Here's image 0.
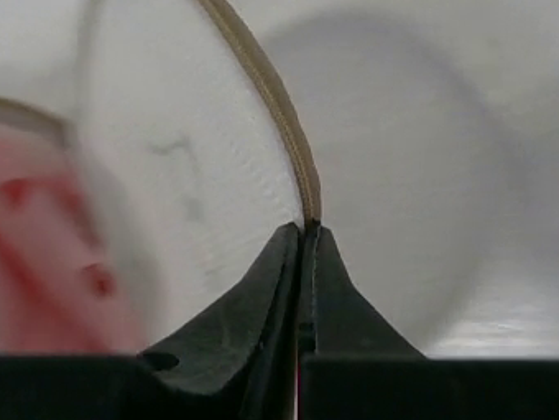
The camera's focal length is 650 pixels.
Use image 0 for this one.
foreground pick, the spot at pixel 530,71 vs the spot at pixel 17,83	The spot at pixel 530,71.
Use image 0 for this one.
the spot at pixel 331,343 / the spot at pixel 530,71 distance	5.5 inches.
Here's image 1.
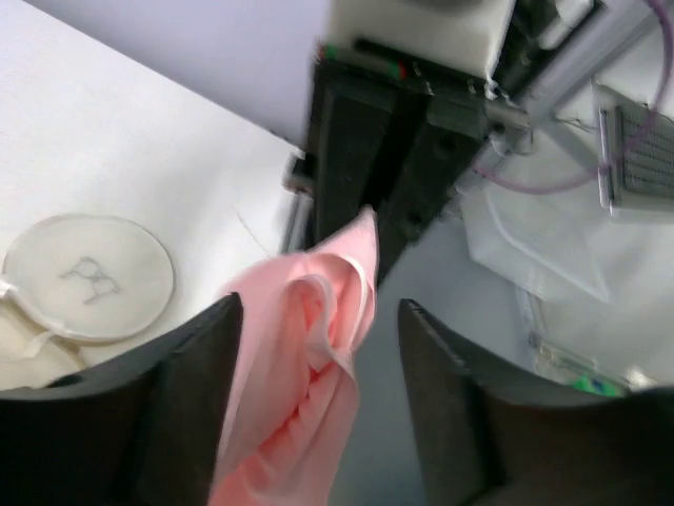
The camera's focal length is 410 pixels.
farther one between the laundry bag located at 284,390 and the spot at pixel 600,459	The laundry bag located at 284,390.
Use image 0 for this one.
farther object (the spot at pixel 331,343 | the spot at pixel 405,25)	The spot at pixel 405,25.
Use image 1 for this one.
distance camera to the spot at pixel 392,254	6.5 inches.
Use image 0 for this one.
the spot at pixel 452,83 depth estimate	8.0 inches.
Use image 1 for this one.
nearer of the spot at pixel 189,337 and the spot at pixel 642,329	The spot at pixel 189,337.
